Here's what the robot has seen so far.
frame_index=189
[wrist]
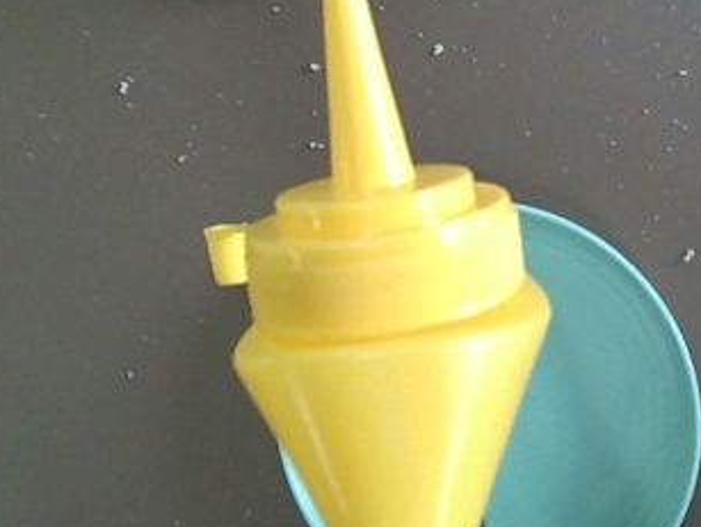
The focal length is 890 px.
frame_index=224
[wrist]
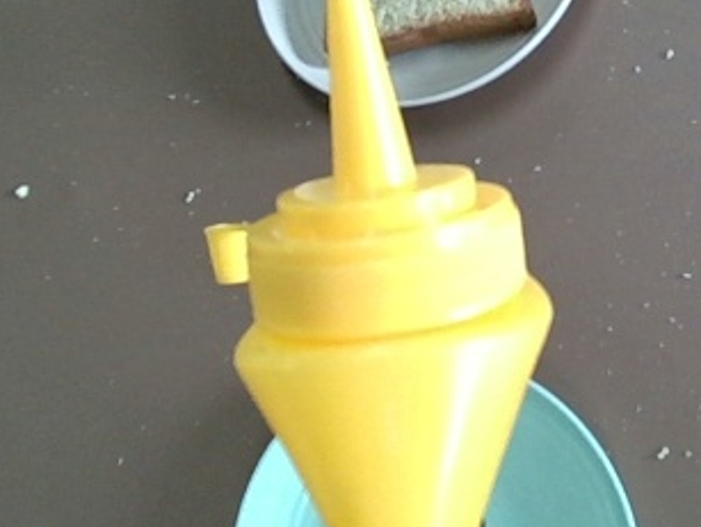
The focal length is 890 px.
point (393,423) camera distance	11.1 cm
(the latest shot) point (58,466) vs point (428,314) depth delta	42.4 cm
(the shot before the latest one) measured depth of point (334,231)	11.8 cm
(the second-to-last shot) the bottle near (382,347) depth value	11.1 cm
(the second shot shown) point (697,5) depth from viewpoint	41.9 cm
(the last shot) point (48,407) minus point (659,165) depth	13.4 cm
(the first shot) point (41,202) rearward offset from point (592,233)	11.1 cm
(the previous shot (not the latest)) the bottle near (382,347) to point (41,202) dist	43.2 cm
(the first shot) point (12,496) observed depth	53.0 cm
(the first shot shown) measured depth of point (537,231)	38.5 cm
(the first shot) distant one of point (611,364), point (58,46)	Point (58,46)
